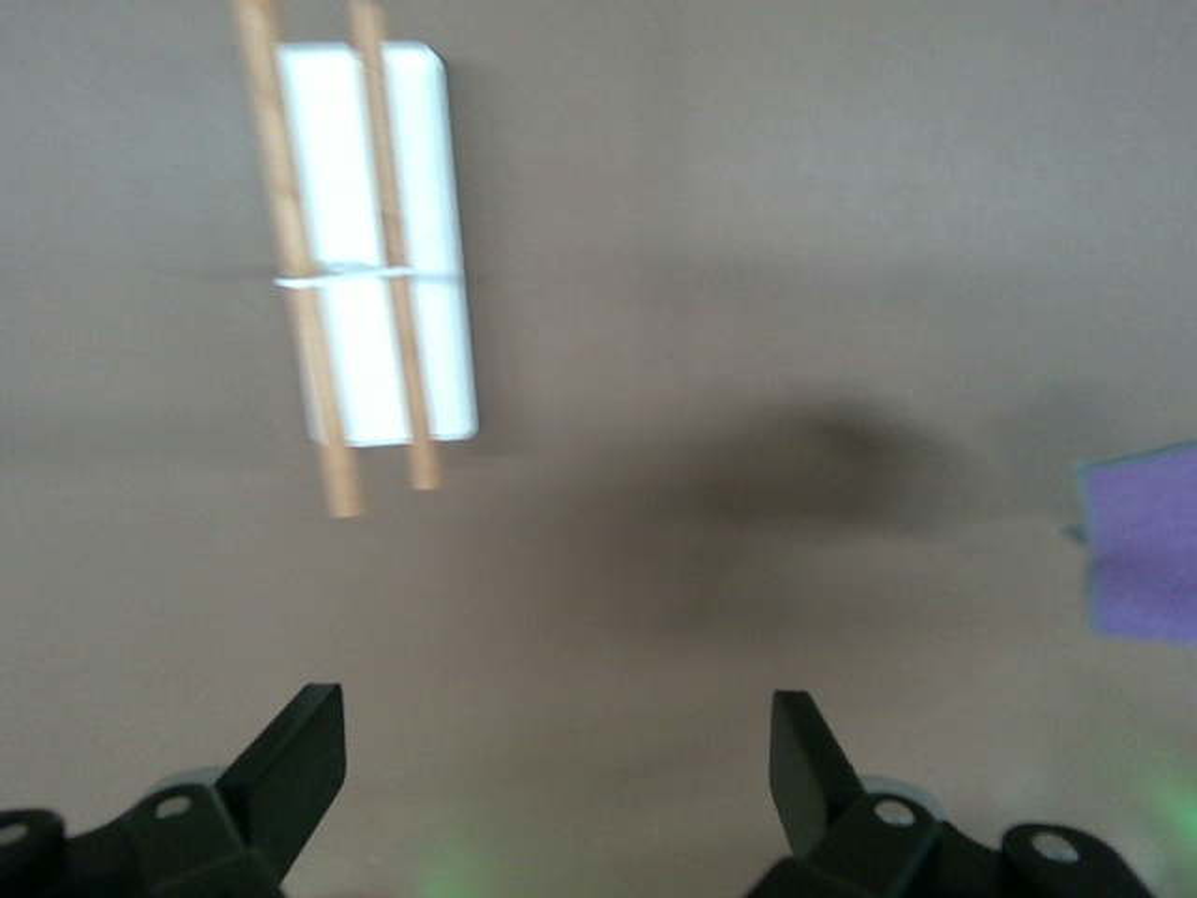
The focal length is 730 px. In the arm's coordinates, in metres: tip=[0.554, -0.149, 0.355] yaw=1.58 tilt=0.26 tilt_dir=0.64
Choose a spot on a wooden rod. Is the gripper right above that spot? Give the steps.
Wooden rod: pixel (309, 322)
Going straight down, the gripper lands at: (509, 400)
Offset right in the image ≈ -0.094 m
Offset up in the image ≈ 0.071 m
Image right, in the arm's axes = (cos(yaw), sin(yaw)) = (cos(1.58), sin(1.58)) = (-0.009, 1.000)
Image up, in the arm's axes = (-sin(yaw), cos(yaw)) = (-1.000, -0.009)
Move = offset right × image right + offset up × image up = -0.094 × (-0.009, 1.000) + 0.071 × (-1.000, -0.009) = (-0.070, -0.095) m
New position = tip + move = (0.554, -0.149) + (-0.070, -0.095) = (0.484, -0.244) m
Distance to move = √((-0.070)² + (-0.095)²) = 0.118 m
Lined up (within 0.02 m)? 0.118 ≥ 0.02, so no
